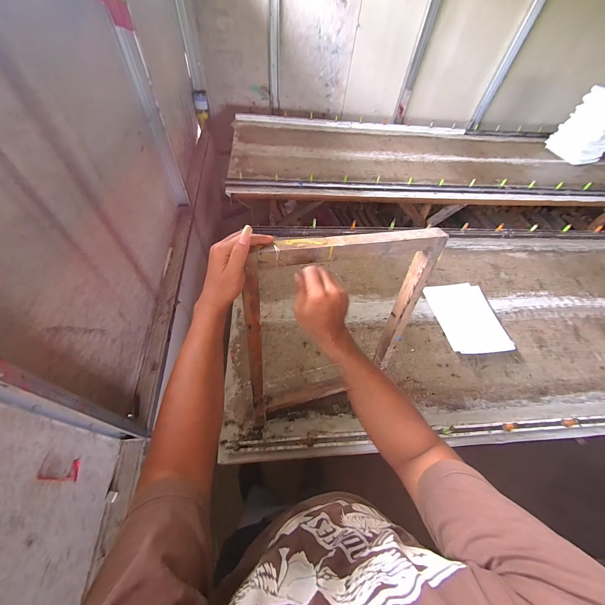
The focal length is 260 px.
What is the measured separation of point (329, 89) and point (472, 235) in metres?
1.500

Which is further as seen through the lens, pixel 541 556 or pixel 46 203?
pixel 46 203

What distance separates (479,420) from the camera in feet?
2.502

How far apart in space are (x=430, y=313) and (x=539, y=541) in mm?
809

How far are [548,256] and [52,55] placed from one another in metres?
1.817

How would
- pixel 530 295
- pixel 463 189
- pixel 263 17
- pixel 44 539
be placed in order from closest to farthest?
pixel 44 539, pixel 530 295, pixel 463 189, pixel 263 17

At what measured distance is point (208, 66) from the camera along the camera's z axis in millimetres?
1743

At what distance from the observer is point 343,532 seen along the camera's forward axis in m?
0.366

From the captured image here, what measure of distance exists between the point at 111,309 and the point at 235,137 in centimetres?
130.8

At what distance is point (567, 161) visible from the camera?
1648mm

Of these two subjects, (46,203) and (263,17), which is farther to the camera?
(263,17)

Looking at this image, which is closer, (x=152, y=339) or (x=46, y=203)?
(x=46, y=203)

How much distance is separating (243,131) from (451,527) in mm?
1926

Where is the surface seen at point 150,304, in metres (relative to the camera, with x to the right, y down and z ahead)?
(-0.618, 0.007, 1.069)

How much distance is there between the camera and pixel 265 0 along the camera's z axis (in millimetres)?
1504

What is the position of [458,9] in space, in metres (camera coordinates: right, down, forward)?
(0.901, -1.696, 1.523)

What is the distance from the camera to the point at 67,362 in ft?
2.106

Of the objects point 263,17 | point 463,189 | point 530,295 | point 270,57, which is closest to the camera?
point 530,295

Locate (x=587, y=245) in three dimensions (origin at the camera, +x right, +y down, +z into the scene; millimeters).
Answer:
(1314, -261, 1210)

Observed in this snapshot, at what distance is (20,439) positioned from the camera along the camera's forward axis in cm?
51.2

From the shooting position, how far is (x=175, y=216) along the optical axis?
1.363 meters

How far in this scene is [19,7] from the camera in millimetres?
544

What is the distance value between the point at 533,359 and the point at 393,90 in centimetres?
198.6
